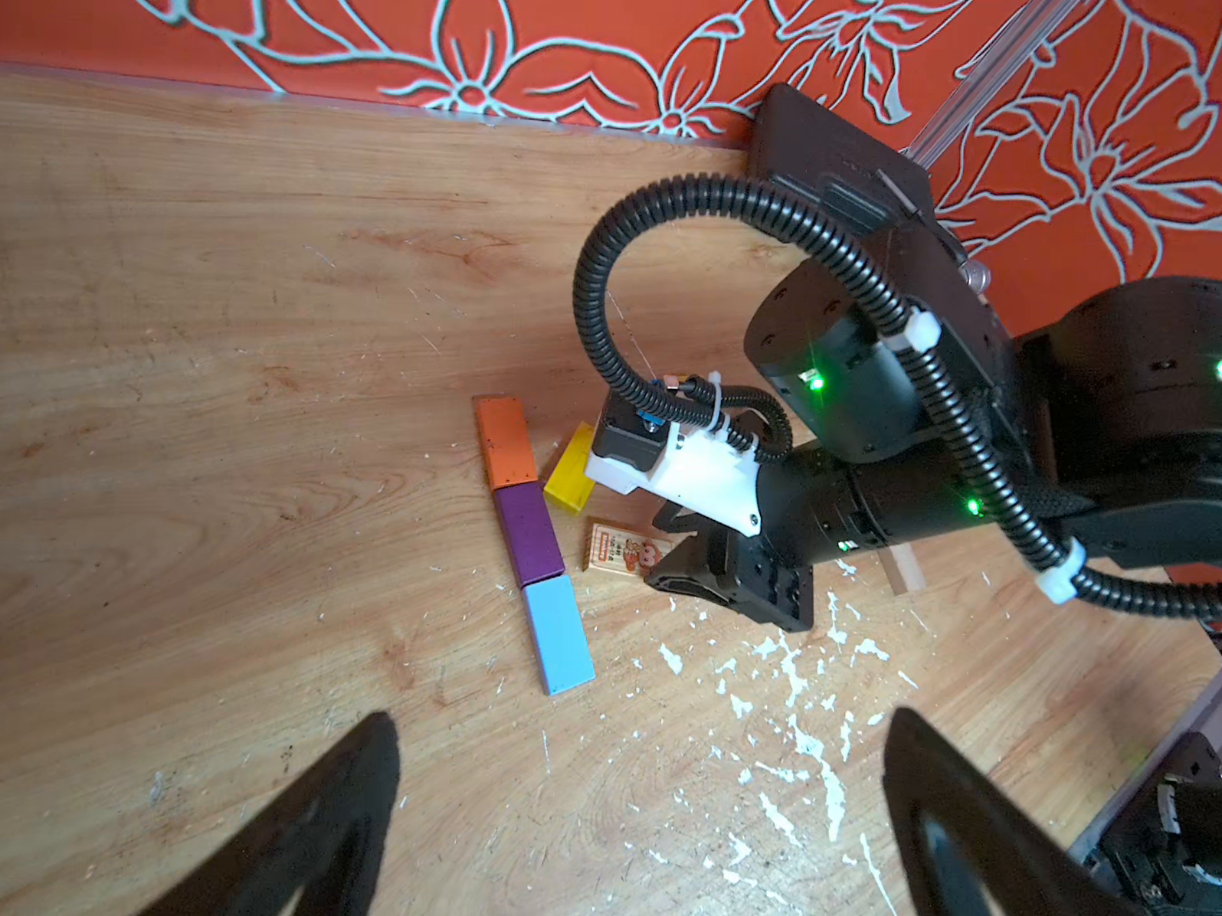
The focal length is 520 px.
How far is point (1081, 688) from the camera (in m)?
0.469
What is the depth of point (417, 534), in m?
0.316
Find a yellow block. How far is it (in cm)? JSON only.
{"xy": [568, 486], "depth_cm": 35.1}
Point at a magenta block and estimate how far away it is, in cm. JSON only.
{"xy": [538, 563], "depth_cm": 32.2}
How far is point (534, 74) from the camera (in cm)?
50.8
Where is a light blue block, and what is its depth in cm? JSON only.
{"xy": [558, 629], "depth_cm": 30.9}
